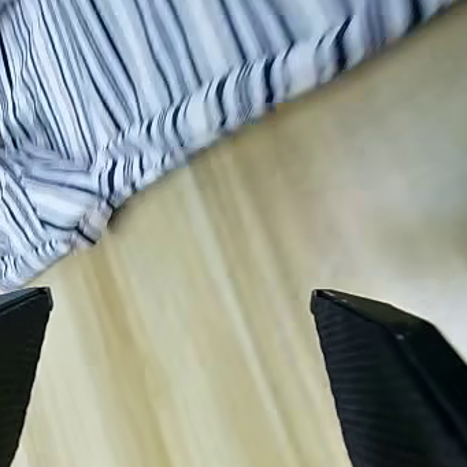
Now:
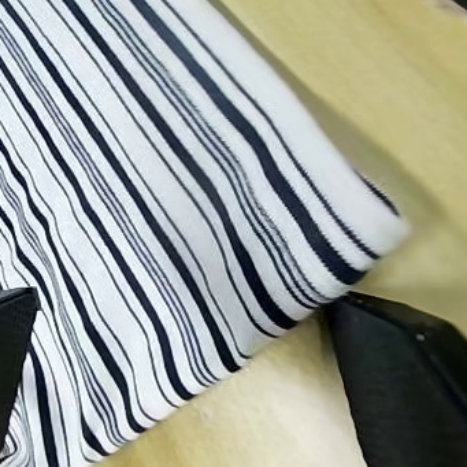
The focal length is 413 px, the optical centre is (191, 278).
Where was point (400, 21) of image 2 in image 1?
out of view
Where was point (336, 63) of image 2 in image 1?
out of view
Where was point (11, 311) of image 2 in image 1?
on the gripper
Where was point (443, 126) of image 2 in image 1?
out of view
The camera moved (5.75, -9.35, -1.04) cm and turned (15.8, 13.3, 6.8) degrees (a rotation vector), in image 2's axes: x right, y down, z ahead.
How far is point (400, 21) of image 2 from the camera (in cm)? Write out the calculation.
Match in image 1: out of view, so can't triangulate
Estimated depth ≈ 8.2 cm
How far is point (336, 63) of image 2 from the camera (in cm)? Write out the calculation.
Match in image 1: out of view, so can't triangulate
Estimated depth ≈ 8.8 cm
